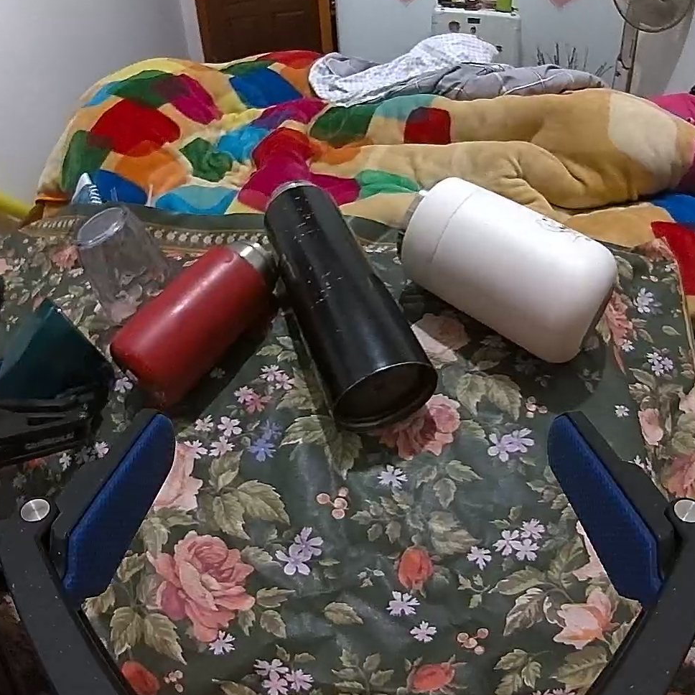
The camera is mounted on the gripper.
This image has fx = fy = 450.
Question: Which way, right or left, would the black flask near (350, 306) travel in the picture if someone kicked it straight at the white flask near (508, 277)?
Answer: Right

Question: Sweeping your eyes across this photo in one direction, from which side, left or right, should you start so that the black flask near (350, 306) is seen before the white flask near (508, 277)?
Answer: Left

